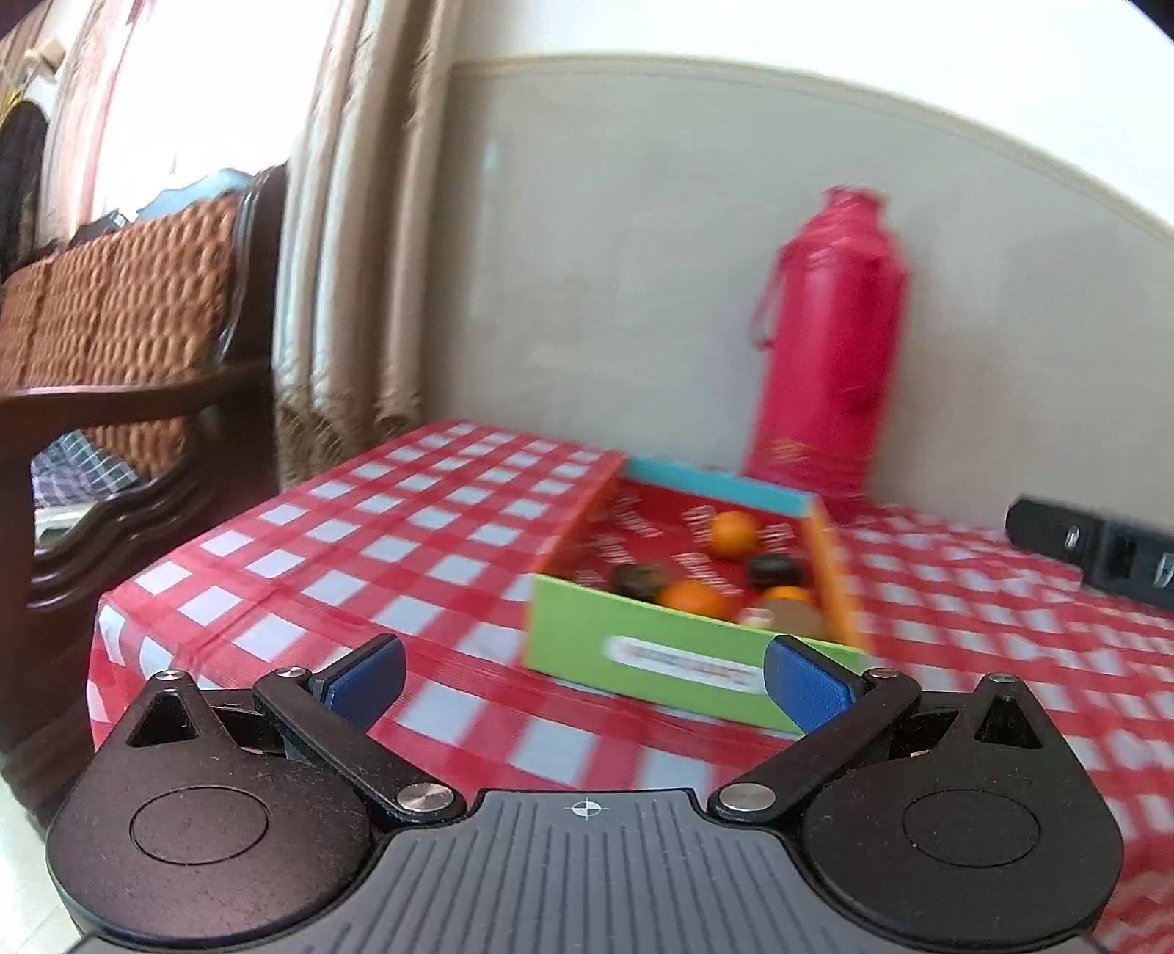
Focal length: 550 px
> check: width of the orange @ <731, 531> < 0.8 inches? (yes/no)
no
